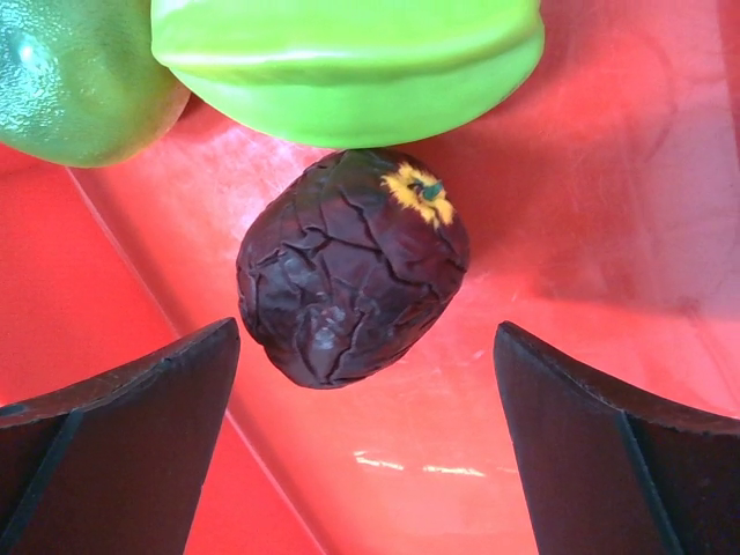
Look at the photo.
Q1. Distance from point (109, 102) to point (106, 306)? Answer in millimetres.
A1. about 106 mm

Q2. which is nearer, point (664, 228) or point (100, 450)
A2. point (100, 450)

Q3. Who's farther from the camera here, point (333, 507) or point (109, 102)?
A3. point (333, 507)

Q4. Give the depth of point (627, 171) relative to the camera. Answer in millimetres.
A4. about 137 mm

